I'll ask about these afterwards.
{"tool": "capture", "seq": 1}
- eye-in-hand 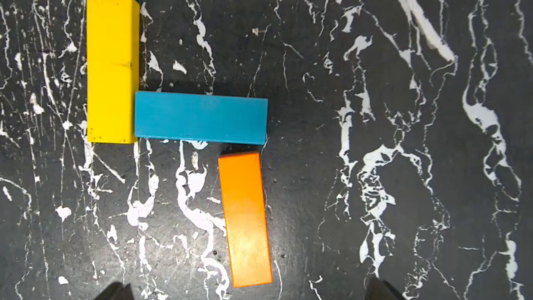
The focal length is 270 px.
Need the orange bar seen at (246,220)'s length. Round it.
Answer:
4 inches
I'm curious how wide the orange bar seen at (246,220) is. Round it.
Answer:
1 inch
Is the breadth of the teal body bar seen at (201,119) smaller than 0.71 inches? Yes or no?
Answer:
no
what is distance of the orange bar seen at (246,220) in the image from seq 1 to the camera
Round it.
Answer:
8 inches
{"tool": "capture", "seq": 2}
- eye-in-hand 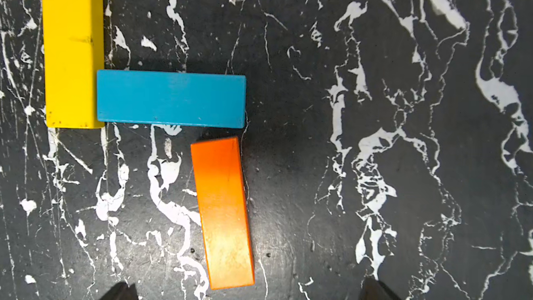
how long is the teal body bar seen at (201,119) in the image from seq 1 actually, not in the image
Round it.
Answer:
4 inches
